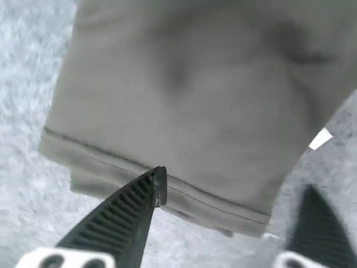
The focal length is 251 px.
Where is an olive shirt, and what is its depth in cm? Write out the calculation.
Location: (195, 84)
Endpoints: (47, 118), (329, 118)
Size in the image = 329 - 47 = 282 px
Physical size ≈ 20.3 cm
Depth = focal length * physical size / size in the image = 251 * 20.3 / 282 = 18.1 cm
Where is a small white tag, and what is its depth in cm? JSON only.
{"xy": [321, 139], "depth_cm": 18.2}
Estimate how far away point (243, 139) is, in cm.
18.3
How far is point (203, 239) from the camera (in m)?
0.224
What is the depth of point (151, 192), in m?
0.114
